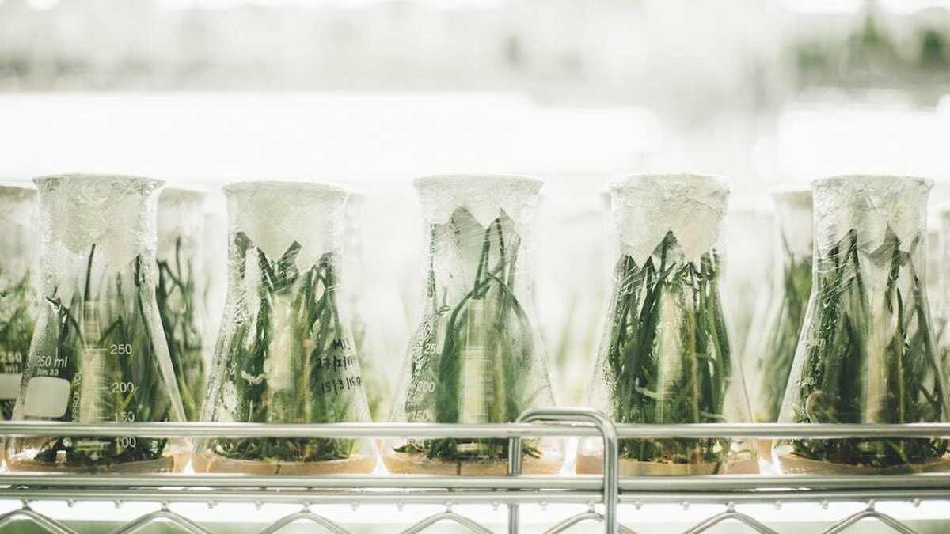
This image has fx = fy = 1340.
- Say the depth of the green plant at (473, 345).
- 631 mm
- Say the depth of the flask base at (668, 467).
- 610 mm
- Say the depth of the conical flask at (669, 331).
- 631 mm
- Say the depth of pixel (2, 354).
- 674 mm
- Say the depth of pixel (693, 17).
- 827 mm
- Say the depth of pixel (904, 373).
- 627 mm
